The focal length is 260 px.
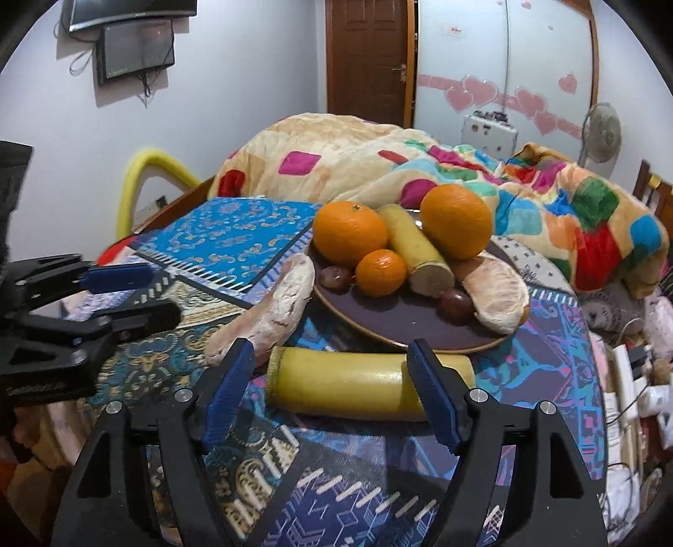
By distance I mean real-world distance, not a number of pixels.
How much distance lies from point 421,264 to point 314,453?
13.8cm

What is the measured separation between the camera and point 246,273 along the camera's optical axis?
0.230 meters

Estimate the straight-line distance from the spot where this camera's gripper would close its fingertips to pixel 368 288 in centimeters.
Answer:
6.3

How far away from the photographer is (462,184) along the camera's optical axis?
500 millimetres

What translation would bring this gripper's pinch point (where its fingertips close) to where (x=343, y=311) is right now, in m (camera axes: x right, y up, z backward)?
(0.008, 0.016, -0.036)

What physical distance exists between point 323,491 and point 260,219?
290 millimetres

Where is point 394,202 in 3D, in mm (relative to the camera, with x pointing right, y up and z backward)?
(117, 136, -440)

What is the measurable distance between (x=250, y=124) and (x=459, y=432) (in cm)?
196.3

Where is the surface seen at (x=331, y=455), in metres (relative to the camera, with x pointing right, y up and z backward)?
(0.001, -0.089, -0.110)

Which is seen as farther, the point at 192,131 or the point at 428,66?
the point at 428,66

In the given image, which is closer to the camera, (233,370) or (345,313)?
(233,370)

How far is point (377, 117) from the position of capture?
2.205 meters

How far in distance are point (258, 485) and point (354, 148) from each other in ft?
2.198

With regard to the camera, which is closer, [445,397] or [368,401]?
[445,397]

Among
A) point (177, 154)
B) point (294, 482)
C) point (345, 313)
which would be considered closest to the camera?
point (294, 482)

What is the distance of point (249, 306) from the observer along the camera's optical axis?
19.6 centimetres

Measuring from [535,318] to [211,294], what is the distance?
28.4 cm

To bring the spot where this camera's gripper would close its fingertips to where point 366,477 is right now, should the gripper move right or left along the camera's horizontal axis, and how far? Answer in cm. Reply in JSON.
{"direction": "right", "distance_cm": 1.8}

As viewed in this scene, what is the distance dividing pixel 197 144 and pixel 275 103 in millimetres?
871

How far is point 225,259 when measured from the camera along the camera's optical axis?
24.6 cm

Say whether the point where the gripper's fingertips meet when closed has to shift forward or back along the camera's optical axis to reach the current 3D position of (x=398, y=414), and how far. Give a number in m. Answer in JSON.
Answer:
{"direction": "back", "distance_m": 0.019}

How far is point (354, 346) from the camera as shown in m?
0.166

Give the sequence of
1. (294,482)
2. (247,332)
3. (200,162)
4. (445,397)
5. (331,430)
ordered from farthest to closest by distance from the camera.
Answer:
(200,162) → (247,332) → (331,430) → (294,482) → (445,397)

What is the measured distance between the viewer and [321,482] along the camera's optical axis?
0.321 feet

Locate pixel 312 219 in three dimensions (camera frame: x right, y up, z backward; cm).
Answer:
(-2.0, 7.2, -30.7)

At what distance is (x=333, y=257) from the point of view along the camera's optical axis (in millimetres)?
202

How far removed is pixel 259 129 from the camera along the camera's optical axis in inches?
65.62
